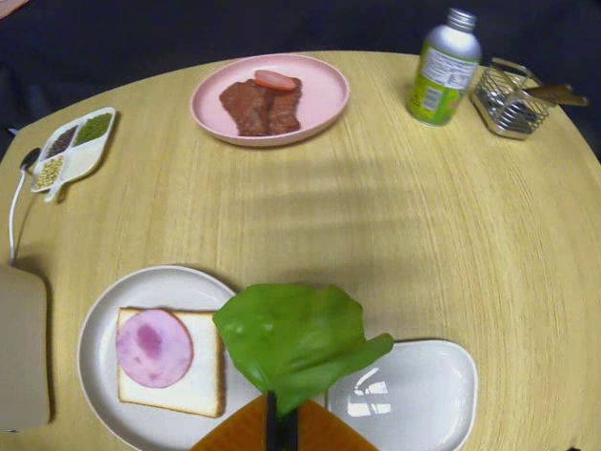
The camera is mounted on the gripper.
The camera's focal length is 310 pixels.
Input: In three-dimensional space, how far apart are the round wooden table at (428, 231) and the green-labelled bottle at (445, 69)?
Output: 211 millimetres
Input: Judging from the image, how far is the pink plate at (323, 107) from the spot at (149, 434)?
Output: 478 millimetres
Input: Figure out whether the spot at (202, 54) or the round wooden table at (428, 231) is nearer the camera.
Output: The round wooden table at (428, 231)
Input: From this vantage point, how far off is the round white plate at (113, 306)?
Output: 268 millimetres
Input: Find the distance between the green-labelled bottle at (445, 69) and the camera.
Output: 277 millimetres
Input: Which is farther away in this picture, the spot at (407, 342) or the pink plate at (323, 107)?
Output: The pink plate at (323, 107)
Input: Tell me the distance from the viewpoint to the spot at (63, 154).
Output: 392 millimetres
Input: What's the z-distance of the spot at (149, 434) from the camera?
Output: 208 millimetres
